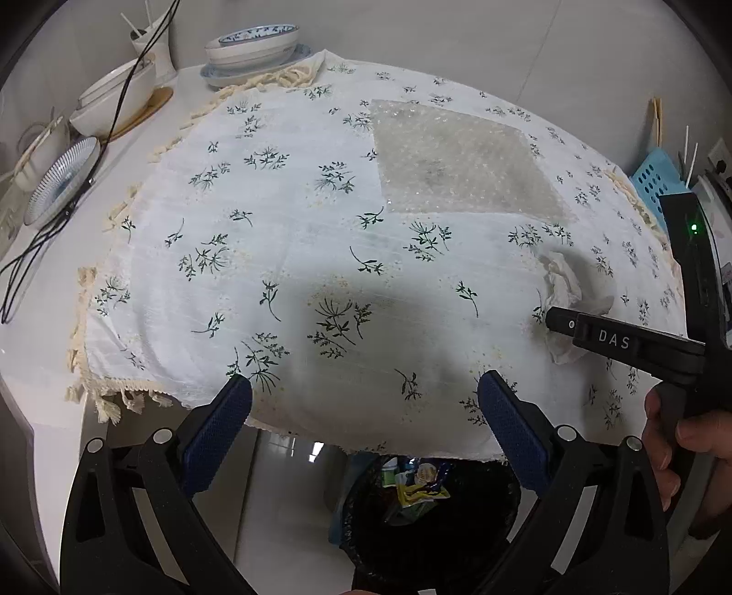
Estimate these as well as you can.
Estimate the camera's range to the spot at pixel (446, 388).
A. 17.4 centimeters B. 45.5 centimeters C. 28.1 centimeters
A.
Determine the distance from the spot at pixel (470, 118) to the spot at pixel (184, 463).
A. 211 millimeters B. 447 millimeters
B.
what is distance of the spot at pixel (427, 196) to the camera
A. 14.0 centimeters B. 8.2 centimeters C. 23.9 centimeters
C.
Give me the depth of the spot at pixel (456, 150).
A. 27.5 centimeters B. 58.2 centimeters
A.
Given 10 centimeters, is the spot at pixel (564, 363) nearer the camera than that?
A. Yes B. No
B.
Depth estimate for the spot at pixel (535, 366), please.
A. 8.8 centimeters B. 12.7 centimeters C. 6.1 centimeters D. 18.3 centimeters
D.
